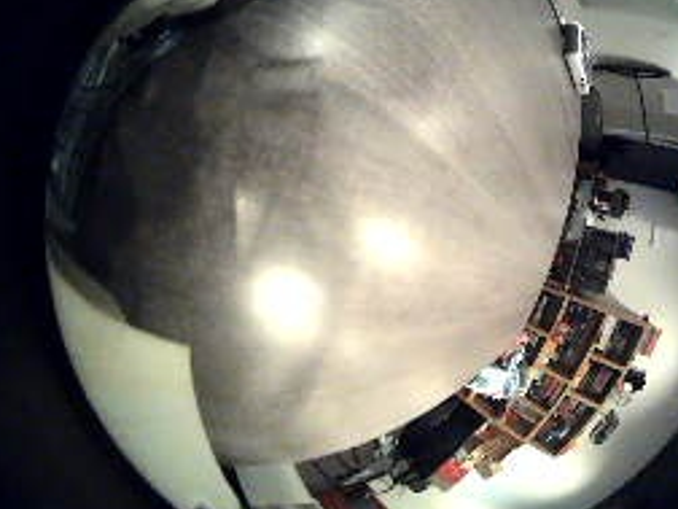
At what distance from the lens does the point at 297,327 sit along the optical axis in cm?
11.4

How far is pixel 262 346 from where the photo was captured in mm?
110

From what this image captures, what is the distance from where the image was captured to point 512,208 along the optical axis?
15.6 centimetres

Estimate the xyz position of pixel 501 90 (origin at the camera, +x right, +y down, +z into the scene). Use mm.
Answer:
(130, -143, 98)

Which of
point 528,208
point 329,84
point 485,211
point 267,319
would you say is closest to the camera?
point 329,84

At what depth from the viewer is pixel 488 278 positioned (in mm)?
177

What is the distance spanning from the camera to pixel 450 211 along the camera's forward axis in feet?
0.404

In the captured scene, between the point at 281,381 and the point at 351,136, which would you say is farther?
the point at 281,381

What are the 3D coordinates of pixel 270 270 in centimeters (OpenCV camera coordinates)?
(-3.2, 0.8, 9.8)

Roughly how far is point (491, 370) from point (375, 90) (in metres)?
1.403

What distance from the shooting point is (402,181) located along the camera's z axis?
0.103 metres

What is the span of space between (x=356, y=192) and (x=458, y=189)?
0.259 ft

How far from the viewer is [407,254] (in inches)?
4.82

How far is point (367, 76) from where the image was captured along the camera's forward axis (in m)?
0.075

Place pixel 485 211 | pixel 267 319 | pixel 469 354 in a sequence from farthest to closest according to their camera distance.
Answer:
pixel 469 354 > pixel 485 211 > pixel 267 319

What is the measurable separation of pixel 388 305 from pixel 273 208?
0.092 meters

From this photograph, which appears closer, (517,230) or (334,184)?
(334,184)

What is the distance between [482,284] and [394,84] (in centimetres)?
20.0

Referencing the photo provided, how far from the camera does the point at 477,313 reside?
0.194 metres

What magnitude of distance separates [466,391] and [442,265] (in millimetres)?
2493

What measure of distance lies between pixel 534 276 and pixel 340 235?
15.56 inches

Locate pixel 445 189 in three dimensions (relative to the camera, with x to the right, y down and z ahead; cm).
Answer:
(6.8, -4.2, 11.5)
